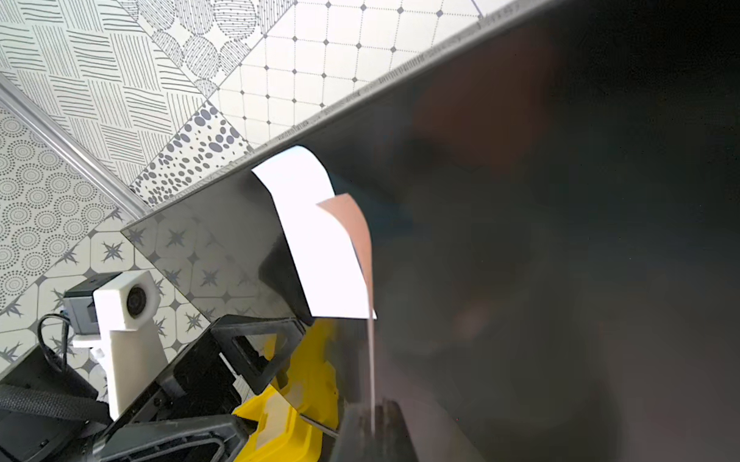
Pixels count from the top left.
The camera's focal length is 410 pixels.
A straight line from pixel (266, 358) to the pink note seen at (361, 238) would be 26 centimeters long.
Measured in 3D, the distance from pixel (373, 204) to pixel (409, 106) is 5 centimeters.
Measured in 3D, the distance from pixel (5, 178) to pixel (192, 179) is 35 centimeters.
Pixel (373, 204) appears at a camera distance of 16 centimeters.
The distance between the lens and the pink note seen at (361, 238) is 14 centimeters.
